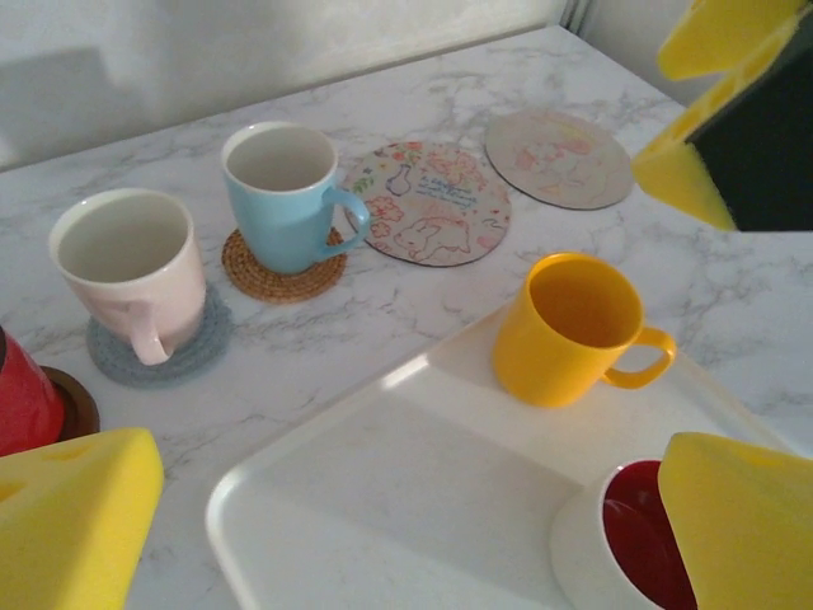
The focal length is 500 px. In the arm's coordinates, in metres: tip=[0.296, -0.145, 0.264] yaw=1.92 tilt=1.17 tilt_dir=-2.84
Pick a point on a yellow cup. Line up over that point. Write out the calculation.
Yellow cup: at (574, 317)
Where the gripper would land: (356, 605)
Gap right in the picture ≈ 0.154 m
Gap up in the picture ≈ 0.196 m
Picture right, in the arm's axes = (cos(yaw), sin(yaw)) = (cos(1.92), sin(1.92)) = (-0.342, 0.940)
Picture up, in the arm's axes = (-sin(yaw), cos(yaw)) = (-0.940, -0.342)
Move = gap right × picture right + gap up × picture up = 0.154 × (-0.342, 0.940) + 0.196 × (-0.940, -0.342) = (-0.237, 0.078) m
Goal = tip + move = (0.296, -0.145) + (-0.237, 0.078) = (0.059, -0.067) m
Distance to move = √((-0.237)² + 0.078²) = 0.250 m
Lined up before the move (within 0.02 m)? 0.250 ≥ 0.02, so no
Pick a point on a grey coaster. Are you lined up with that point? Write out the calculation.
Grey coaster: at (114, 356)
Where the gripper would land: (356, 605)
Gap right in the picture ≈ -0.191 m
Gap up in the picture ≈ 0.151 m
Picture right, in the arm's axes = (cos(yaw), sin(yaw)) = (cos(1.92), sin(1.92)) = (-0.342, 0.940)
Picture up, in the arm's axes = (-sin(yaw), cos(yaw)) = (-0.940, -0.342)
Move = gap right × picture right + gap up × picture up = -0.191 × (-0.342, 0.940) + 0.151 × (-0.940, -0.342) = (-0.077, -0.231) m
Goal = tip + move = (0.296, -0.145) + (-0.077, -0.231) = (0.219, -0.376) m
Distance to move = √((-0.077)² + (-0.231)²) = 0.243 m
Lined up (within 0.02 m)? 0.243 ≥ 0.02, so no
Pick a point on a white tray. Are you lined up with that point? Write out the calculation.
White tray: at (416, 494)
Where the gripper would land: (356, 605)
Gap right in the picture ≈ 0.035 m
Gap up in the picture ≈ 0.066 m
Picture right, in the arm's axes = (cos(yaw), sin(yaw)) = (cos(1.92), sin(1.92)) = (-0.342, 0.940)
Picture up, in the arm's axes = (-sin(yaw), cos(yaw)) = (-0.940, -0.342)
Move = gap right × picture right + gap up × picture up = 0.035 × (-0.342, 0.940) + 0.066 × (-0.940, -0.342) = (-0.074, 0.010) m
Goal = tip + move = (0.296, -0.145) + (-0.074, 0.010) = (0.222, -0.135) m
Distance to move = √((-0.074)² + 0.010²) = 0.075 m
Lined up (within 0.02 m)? 0.075 ≥ 0.02, so no
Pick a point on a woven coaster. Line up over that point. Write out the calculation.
Woven coaster: at (269, 286)
Where the gripper would land: (356, 605)
Gap right in the picture ≈ -0.091 m
Gap up in the picture ≈ 0.229 m
Picture right, in the arm's axes = (cos(yaw), sin(yaw)) = (cos(1.92), sin(1.92)) = (-0.342, 0.940)
Picture up, in the arm's axes = (-sin(yaw), cos(yaw)) = (-0.940, -0.342)
Move = gap right × picture right + gap up × picture up = -0.091 × (-0.342, 0.940) + 0.229 × (-0.940, -0.342) = (-0.184, -0.164) m
Goal = tip + move = (0.296, -0.145) + (-0.184, -0.164) = (0.112, -0.309) m
Distance to move = √((-0.184)² + (-0.164)²) = 0.246 m
Lined up before the move (within 0.02 m)? 0.246 ≥ 0.02, so no
